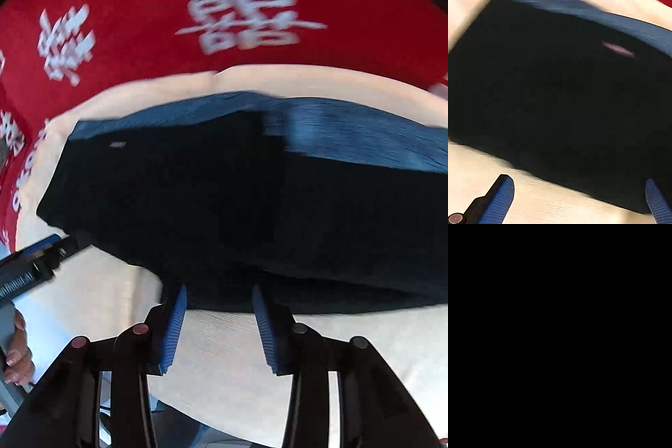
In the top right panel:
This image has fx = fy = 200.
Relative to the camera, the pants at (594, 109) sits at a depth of 16.5 centimeters.
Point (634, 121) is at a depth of 16.6 centimeters.
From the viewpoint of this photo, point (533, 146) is 14.7 centimeters away.
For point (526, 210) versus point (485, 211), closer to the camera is point (485, 211).
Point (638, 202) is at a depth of 14.6 centimeters.
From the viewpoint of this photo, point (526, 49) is 16.7 centimeters away.
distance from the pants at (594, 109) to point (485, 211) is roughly 11.7 centimeters
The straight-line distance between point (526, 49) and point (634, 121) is 11.1 centimeters.
